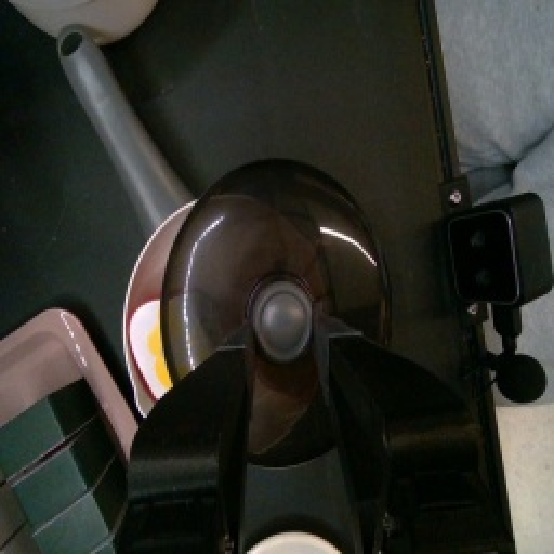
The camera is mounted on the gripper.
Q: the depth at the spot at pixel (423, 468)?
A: Approx. 7.1 cm
